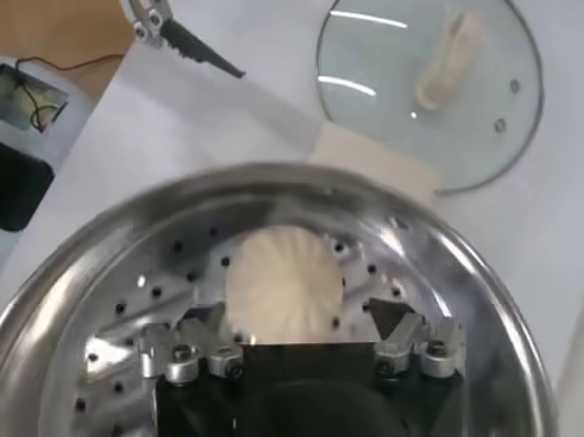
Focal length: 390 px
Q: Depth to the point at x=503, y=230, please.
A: It's about 0.460 meters away.
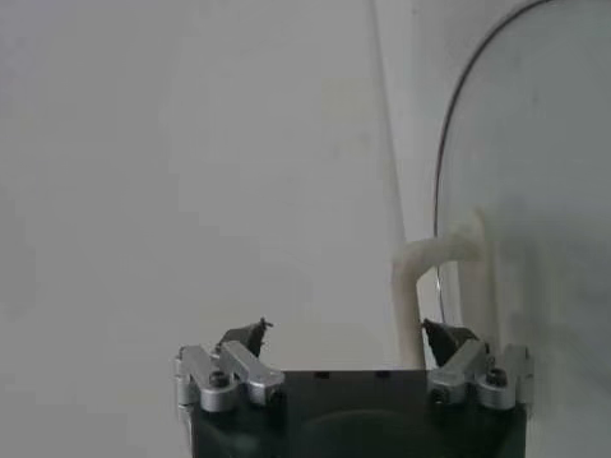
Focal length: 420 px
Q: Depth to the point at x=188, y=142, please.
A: It's about 0.458 meters away.
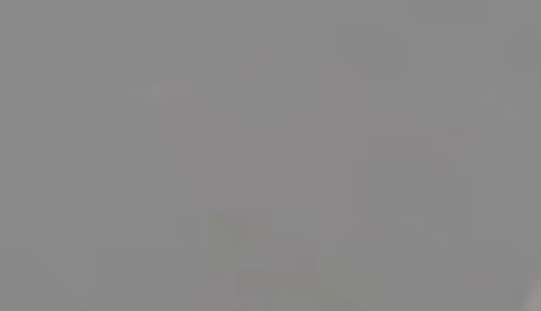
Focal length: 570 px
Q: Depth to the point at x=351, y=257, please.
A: It's about 0.527 meters away.
